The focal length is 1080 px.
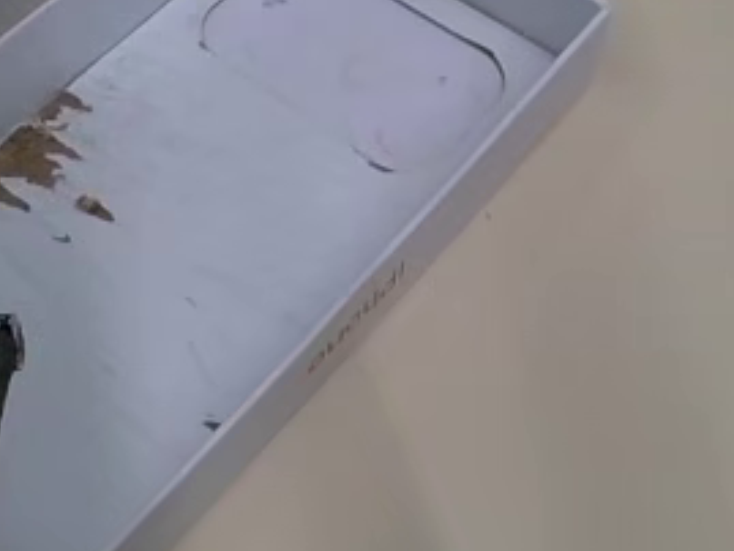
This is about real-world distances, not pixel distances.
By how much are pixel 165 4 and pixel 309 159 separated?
6.0 cm

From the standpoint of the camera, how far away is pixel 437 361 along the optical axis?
209mm

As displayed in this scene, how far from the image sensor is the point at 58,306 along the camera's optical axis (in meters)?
0.22

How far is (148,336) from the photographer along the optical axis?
214 millimetres

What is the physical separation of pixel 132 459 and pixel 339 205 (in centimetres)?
6.7

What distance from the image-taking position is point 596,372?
0.21 meters

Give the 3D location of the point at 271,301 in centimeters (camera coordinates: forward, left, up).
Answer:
(21.7, 1.9, -0.5)

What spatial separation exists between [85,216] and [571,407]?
0.355 feet

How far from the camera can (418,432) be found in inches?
7.97

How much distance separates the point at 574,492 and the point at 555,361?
26mm

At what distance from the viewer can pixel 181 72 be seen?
0.816 feet

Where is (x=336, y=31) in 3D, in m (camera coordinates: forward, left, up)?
(0.252, 0.007, 0.058)

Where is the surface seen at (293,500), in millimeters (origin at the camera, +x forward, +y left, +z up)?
(197, 13, -41)

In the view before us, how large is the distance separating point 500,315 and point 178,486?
0.07 meters

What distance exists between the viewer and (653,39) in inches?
9.63

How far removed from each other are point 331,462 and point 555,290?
0.06m

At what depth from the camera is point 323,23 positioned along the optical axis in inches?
10.00

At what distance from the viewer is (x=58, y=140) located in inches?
9.44
